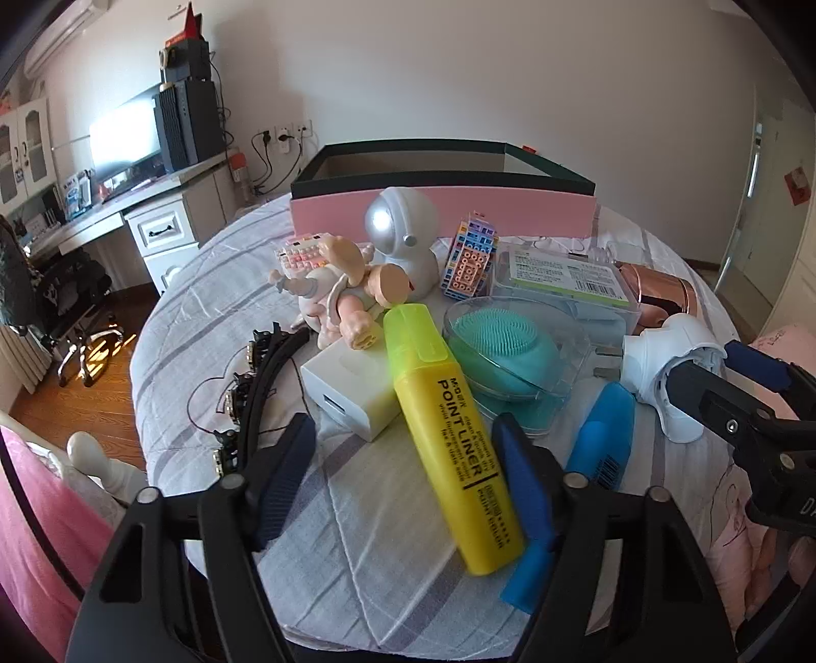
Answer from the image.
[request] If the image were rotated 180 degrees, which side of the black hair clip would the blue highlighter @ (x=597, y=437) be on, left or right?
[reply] left
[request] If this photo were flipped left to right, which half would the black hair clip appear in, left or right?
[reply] right
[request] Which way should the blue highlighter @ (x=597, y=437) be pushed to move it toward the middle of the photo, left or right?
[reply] left
